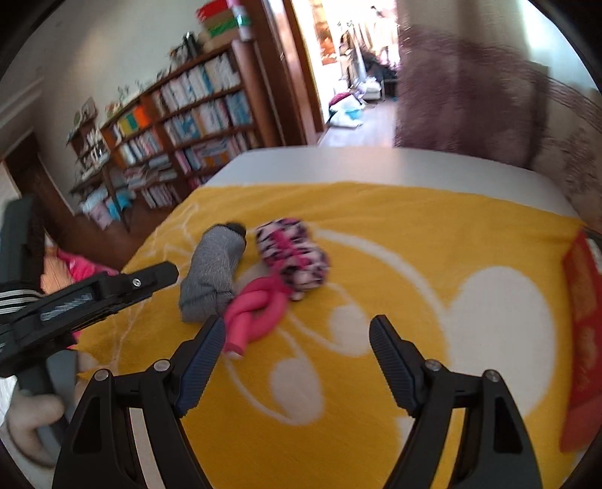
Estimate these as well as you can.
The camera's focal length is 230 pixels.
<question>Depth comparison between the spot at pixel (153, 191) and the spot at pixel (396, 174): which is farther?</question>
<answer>I'd go with the spot at pixel (153, 191).</answer>
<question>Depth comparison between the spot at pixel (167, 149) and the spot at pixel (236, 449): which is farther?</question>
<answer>I'd go with the spot at pixel (167, 149).</answer>
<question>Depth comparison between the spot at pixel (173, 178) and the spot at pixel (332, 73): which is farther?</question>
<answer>I'd go with the spot at pixel (332, 73).</answer>
